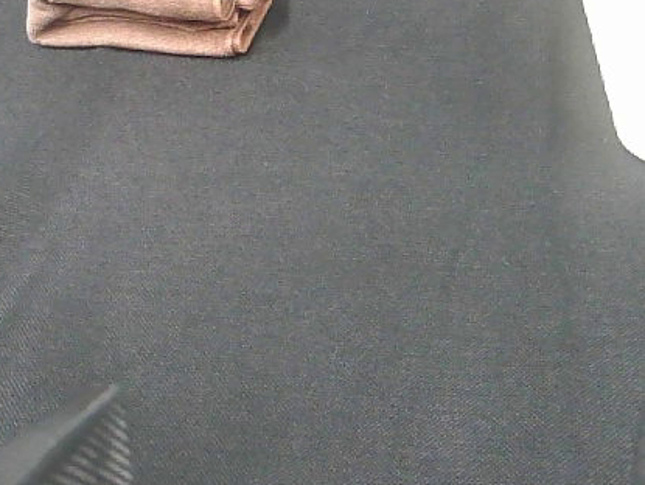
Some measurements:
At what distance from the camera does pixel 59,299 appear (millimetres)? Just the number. 437
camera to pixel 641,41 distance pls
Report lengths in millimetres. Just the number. 517
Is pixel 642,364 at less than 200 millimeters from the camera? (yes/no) No.
